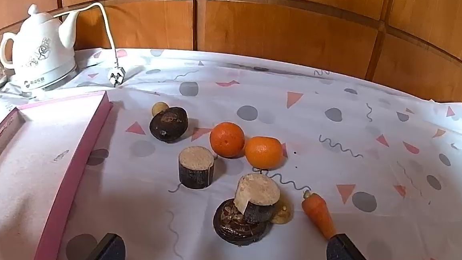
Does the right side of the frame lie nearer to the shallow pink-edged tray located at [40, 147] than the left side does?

no

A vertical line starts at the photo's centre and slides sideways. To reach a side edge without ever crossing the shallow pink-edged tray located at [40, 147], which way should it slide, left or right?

right

